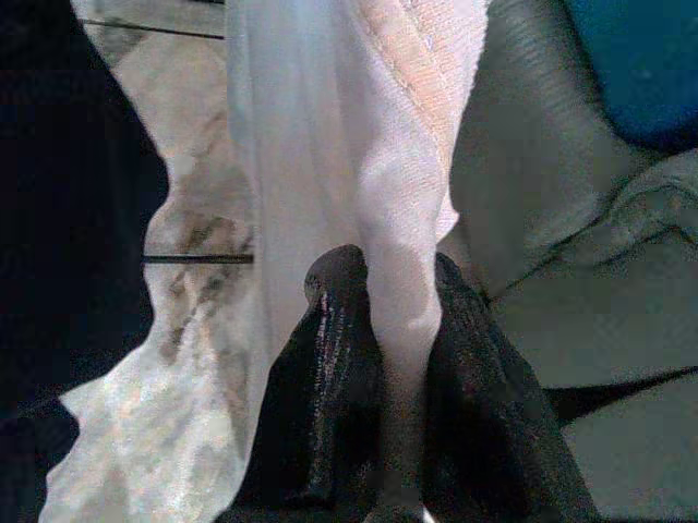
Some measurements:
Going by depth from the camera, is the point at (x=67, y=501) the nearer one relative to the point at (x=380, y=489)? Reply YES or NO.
NO
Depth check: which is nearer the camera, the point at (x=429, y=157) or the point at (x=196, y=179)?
point at (x=429, y=157)
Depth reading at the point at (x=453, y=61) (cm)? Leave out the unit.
7.2
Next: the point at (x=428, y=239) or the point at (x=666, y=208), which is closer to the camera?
point at (x=428, y=239)
